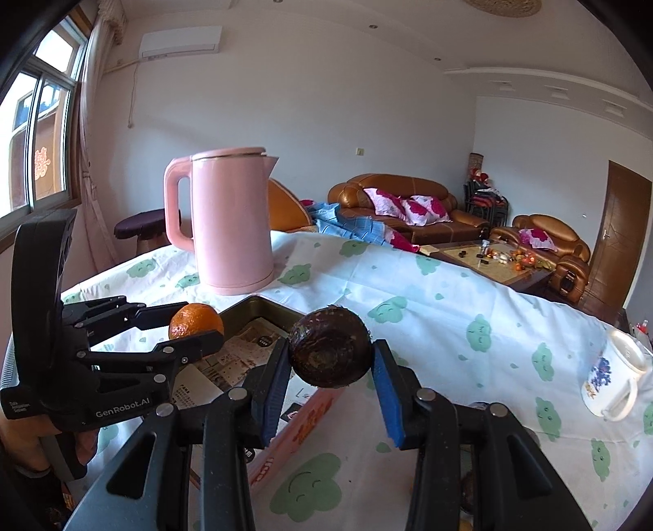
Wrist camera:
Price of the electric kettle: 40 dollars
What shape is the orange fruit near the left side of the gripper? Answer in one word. Round
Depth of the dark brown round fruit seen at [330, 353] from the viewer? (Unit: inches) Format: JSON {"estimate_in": 4.3}
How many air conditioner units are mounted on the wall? Just one
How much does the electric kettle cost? 40 dollars
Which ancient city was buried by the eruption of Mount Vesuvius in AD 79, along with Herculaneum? Pompeii
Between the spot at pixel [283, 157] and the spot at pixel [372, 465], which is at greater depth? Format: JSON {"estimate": "spot at pixel [283, 157]"}
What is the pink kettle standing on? It is standing on a table covered with a white cloth that has a green pattern.
